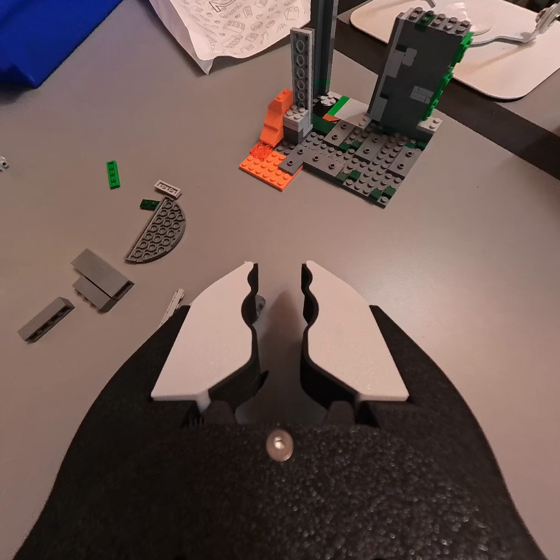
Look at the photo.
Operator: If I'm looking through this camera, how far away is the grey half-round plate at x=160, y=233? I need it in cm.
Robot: The grey half-round plate at x=160, y=233 sits about 18.9 cm away.
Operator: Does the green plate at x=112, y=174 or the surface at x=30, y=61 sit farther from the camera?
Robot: I'd go with the surface at x=30, y=61.
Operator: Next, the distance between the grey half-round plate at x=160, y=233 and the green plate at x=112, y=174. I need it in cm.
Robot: Estimated: 8.7 cm.
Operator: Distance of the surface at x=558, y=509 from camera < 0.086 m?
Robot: No
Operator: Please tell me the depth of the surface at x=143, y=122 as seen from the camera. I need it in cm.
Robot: Estimated at 24.4 cm.
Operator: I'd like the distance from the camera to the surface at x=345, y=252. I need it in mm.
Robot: Roughly 180 mm.
